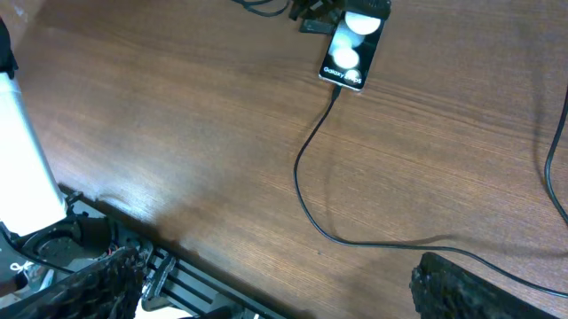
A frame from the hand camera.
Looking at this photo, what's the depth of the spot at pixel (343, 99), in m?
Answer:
0.444 metres
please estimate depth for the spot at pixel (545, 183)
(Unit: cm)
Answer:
34.3 centimetres
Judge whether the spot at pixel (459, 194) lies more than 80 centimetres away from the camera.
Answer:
no
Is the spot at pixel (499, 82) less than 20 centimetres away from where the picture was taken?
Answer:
no
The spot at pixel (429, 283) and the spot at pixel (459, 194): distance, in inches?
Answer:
13.1 inches
